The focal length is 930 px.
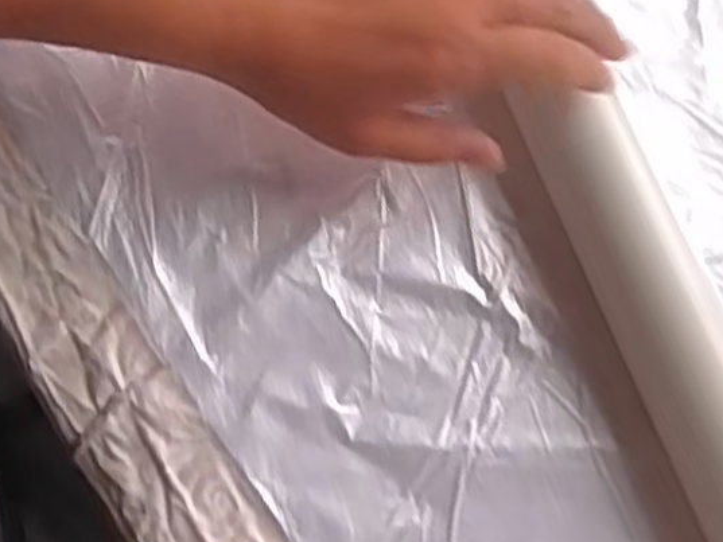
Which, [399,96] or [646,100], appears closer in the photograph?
[399,96]

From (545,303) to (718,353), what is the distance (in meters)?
0.06

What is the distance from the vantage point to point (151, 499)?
0.35 meters

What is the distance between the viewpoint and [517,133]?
0.37 meters

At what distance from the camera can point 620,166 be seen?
1.207 feet

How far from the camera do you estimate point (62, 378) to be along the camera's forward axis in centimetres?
35.4

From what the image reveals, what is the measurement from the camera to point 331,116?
1.036 ft

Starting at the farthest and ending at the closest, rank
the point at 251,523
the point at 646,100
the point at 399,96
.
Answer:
the point at 646,100 → the point at 251,523 → the point at 399,96

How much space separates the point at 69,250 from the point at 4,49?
0.09 metres

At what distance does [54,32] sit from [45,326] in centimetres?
12.0

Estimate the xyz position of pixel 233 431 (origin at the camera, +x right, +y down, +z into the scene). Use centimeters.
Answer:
(-4.8, 5.8, 35.4)

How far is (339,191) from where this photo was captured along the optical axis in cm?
37.4

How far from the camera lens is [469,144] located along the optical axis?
332 mm

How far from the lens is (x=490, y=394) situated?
37.4 cm

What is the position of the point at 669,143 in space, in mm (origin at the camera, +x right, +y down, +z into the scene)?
(123, -53, 395)

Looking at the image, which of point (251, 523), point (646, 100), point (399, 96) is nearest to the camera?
point (399, 96)

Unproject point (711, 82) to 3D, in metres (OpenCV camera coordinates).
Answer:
(0.143, -0.079, 0.402)

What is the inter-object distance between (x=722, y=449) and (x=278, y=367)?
159 mm

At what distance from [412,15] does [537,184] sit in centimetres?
10.5

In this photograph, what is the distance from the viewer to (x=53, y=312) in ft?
1.16

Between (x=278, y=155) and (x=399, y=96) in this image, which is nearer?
(x=399, y=96)

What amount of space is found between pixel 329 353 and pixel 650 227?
12.9 centimetres
